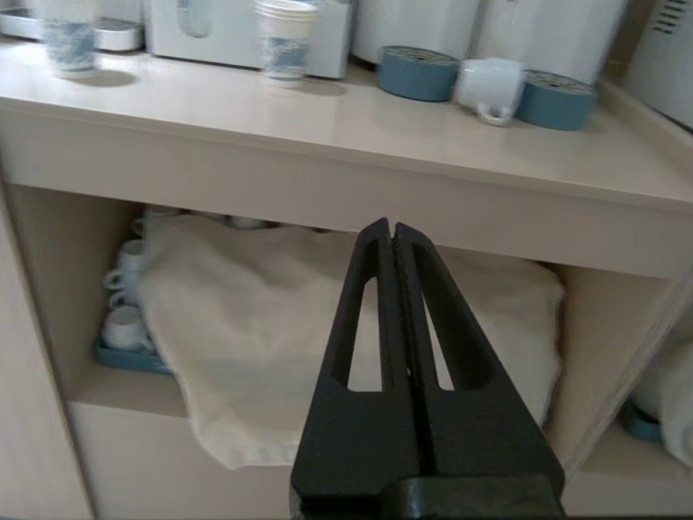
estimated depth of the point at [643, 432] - 0.887 metres
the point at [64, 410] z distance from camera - 0.800 metres
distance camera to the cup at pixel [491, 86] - 0.656 metres
